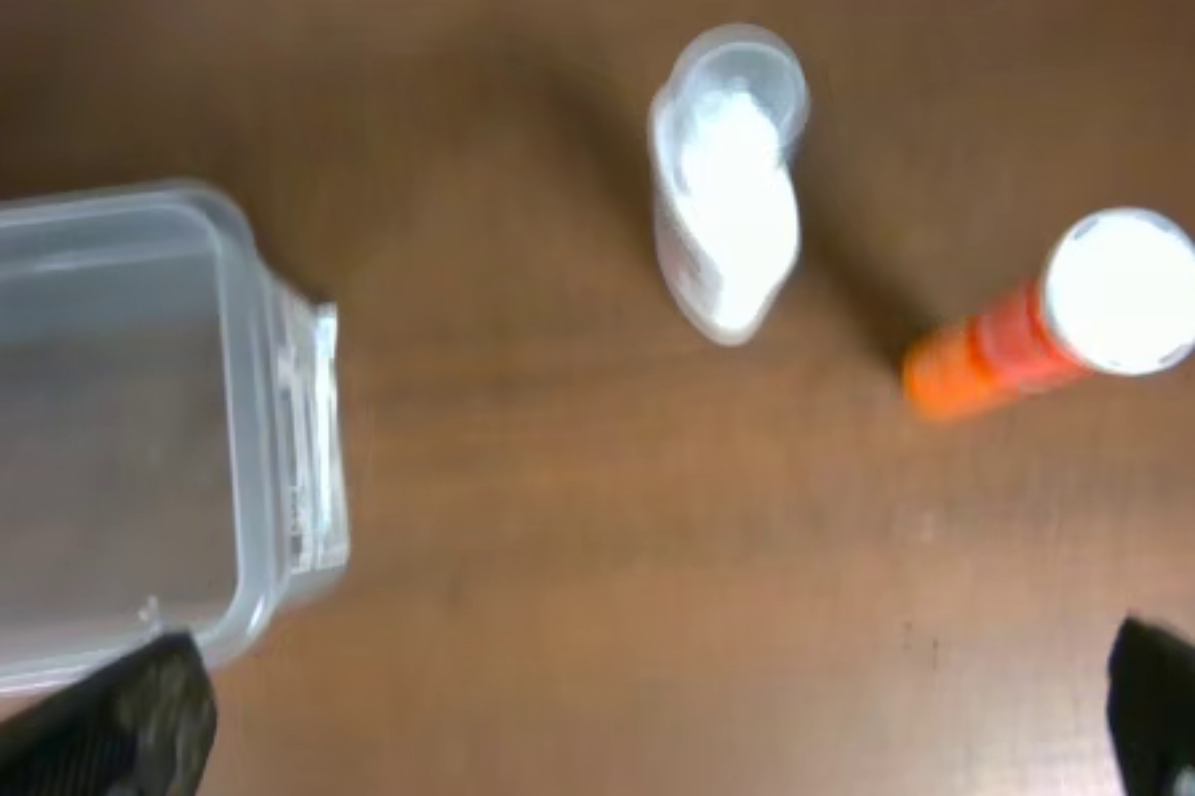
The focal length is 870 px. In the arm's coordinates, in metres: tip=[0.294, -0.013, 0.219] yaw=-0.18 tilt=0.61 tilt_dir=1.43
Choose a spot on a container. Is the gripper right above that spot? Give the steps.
Container: at (60, 452)
Where the gripper would land: (647, 571)
Error right in the picture: about -0.229 m
Error up in the picture: about 0.043 m
Picture right, in the arm's axes = (cos(yaw), sin(yaw)) = (cos(-0.18), sin(-0.18)) = (0.984, -0.179)
Picture up, in the arm's axes = (-sin(yaw), cos(yaw)) = (0.179, 0.984)
Move = error right * picture right + error up * picture up = -0.229 * (0.984, -0.179) + 0.043 * (0.179, 0.984) = (-0.218, 0.083) m
Goal = tip + move = (0.294, -0.013) + (-0.218, 0.083) = (0.076, 0.070) m
Distance to move = sqrt((-0.218)^2 + 0.083^2) = 0.233 m
Lined up (within 0.02 m)? 0.233 >= 0.02, so no
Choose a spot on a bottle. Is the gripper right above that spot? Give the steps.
Bottle: at (725, 126)
Where the gripper would land: (647, 571)
Error right in the picture: about 0.020 m
Error up in the picture: about 0.109 m
Picture right, in the arm's axes = (cos(yaw), sin(yaw)) = (cos(-0.18), sin(-0.18)) = (0.984, -0.179)
Picture up, in the arm's axes = (-sin(yaw), cos(yaw)) = (0.179, 0.984)
Move = error right * picture right + error up * picture up = 0.020 * (0.984, -0.179) + 0.109 * (0.179, 0.984) = (0.039, 0.104) m
Goal = tip + move = (0.294, -0.013) + (0.039, 0.104) = (0.333, 0.091) m
Distance to move = sqrt(0.039^2 + 0.104^2) = 0.111 m
Lined up (within 0.02 m)? 0.111 >= 0.02, so no
